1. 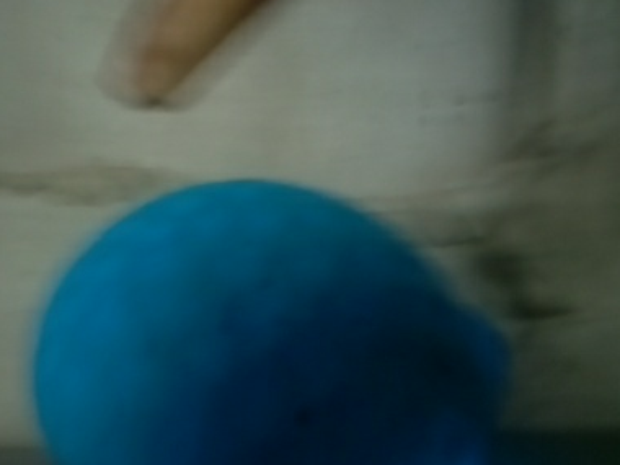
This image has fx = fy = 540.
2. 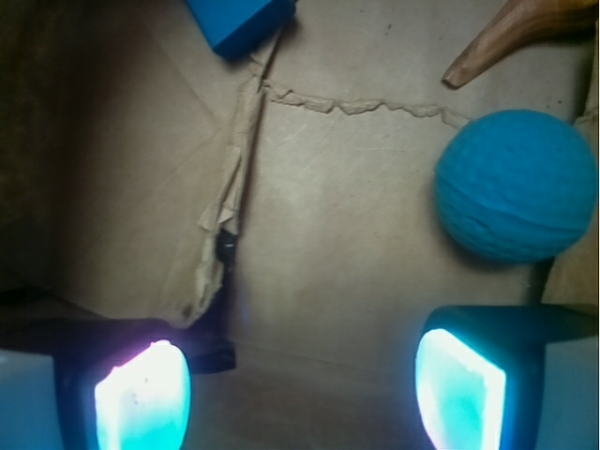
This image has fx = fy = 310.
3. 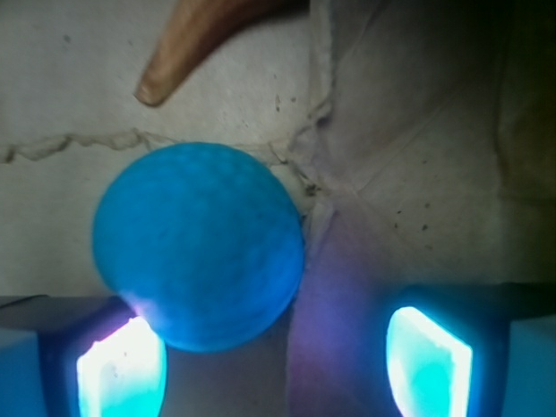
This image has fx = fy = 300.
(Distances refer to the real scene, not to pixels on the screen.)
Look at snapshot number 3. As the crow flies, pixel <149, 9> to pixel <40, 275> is 7.5 cm.
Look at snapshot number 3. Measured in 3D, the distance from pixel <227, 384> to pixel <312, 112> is 7.3 cm.
